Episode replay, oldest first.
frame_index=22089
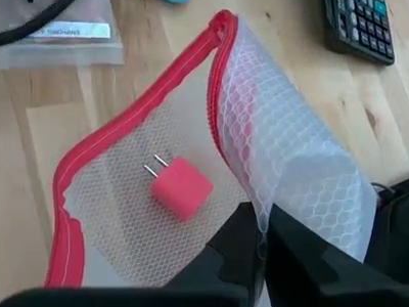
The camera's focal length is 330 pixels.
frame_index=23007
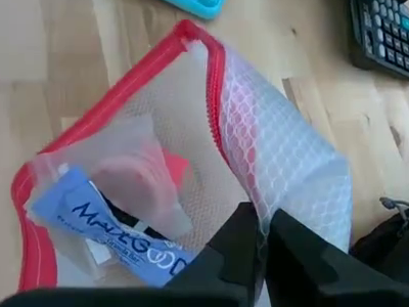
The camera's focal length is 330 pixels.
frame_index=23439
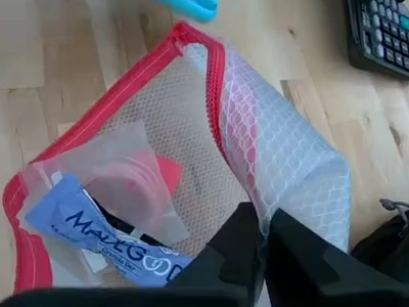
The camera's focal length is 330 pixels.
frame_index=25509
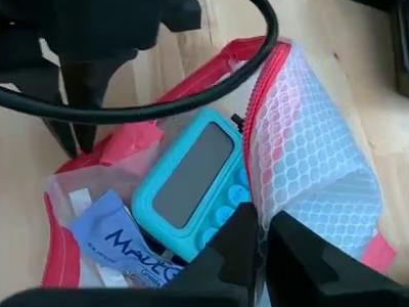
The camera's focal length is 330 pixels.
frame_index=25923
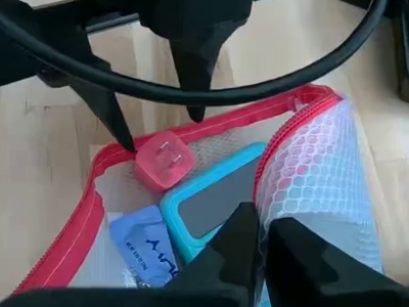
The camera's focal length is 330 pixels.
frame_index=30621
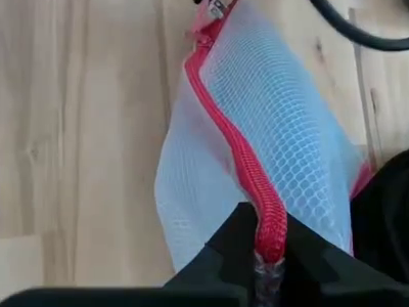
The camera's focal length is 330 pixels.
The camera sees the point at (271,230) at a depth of 0.081 metres.
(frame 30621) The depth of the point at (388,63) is 0.392 metres.
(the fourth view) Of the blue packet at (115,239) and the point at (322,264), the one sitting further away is the blue packet at (115,239).
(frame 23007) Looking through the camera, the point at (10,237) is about 0.243 metres away.
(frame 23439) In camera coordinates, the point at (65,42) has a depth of 0.297 metres.
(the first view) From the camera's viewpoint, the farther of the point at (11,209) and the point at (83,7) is the point at (83,7).
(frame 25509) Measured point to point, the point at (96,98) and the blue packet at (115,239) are 0.090 metres apart.
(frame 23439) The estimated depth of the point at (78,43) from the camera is 0.300 metres.
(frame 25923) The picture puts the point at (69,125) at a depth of 0.262 metres.
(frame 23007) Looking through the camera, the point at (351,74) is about 0.391 metres away.
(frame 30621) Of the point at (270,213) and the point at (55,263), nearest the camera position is the point at (270,213).
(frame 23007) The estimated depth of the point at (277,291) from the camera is 0.081 metres.
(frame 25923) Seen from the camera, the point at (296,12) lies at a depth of 0.359 metres.
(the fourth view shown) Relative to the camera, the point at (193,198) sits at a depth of 0.236 metres.
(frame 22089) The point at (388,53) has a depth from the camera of 0.409 metres.
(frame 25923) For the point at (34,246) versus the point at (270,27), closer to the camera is the point at (34,246).
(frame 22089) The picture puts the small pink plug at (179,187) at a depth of 0.281 metres.
